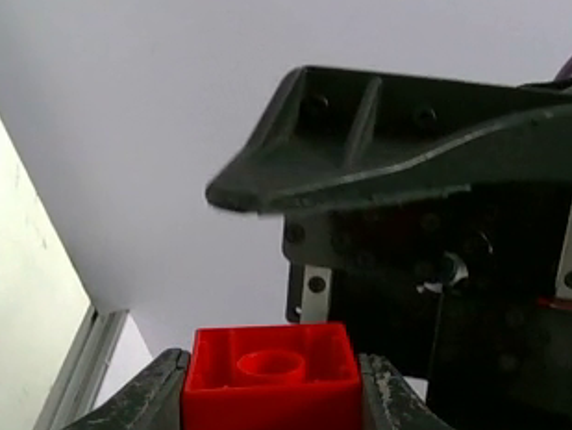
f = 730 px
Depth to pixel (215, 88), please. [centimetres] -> Approximately 68.7 centimetres
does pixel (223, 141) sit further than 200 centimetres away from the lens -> No
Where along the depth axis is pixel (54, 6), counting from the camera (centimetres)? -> Approximately 65.3 centimetres
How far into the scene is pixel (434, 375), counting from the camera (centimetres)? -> Approximately 22.8 centimetres
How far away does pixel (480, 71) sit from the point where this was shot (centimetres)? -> Approximately 67.7 centimetres
